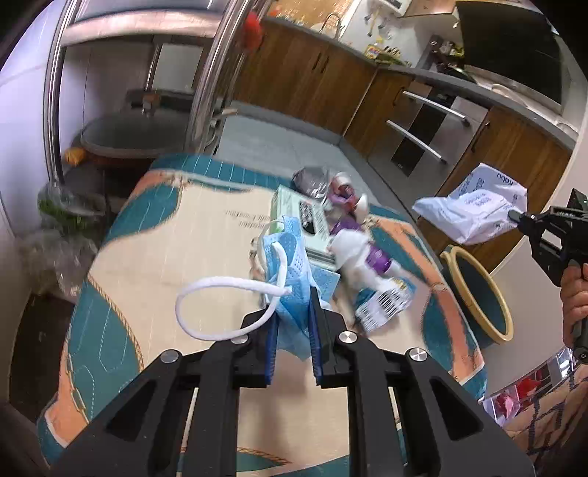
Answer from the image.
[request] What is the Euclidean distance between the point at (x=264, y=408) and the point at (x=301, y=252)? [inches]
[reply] I get 4.5 inches.
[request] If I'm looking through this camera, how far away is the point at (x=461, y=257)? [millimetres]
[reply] Roughly 431 millimetres.
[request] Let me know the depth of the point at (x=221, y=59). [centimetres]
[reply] The depth is 23.2 centimetres.
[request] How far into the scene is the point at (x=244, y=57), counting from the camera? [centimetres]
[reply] 59.2 centimetres or so.
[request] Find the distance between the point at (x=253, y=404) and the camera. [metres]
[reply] Around 0.124 metres.
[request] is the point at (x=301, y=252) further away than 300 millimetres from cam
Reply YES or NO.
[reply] NO
